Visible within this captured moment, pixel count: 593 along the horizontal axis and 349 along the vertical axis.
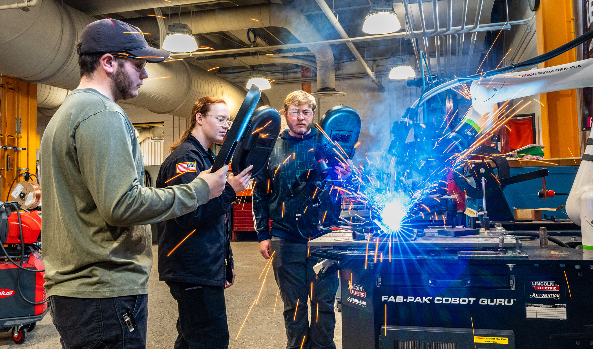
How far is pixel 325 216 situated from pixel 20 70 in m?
4.77

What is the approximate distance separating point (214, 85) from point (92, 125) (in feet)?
26.3

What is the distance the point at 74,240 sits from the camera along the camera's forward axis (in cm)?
113

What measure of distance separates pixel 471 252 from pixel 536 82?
0.62m

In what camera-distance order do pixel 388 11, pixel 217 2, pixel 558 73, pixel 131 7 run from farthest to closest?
pixel 217 2 > pixel 131 7 > pixel 388 11 > pixel 558 73

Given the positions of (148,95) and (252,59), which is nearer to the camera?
(148,95)

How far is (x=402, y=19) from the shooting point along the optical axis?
23.1 ft

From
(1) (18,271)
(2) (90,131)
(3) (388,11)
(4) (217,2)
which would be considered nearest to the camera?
(2) (90,131)

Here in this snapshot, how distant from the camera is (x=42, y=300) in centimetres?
335

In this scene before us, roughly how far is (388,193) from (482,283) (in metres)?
0.69

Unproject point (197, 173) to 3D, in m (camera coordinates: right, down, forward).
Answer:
(-0.40, 0.00, 1.77)

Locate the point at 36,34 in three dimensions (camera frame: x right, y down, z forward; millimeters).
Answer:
(-2956, -1601, 5030)

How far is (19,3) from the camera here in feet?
14.8

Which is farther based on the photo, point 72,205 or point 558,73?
point 558,73

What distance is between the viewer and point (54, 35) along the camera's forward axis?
5.27 metres

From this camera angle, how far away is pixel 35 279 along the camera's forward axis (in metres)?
3.36

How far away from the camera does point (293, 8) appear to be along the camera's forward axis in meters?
7.00

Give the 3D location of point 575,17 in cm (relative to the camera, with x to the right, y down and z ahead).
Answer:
(227, -128, 342)

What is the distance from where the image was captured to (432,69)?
10129 mm

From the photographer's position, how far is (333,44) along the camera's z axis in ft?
30.3

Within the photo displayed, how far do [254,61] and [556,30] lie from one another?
733 cm

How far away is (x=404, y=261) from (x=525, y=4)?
472 cm

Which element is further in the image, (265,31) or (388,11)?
(265,31)
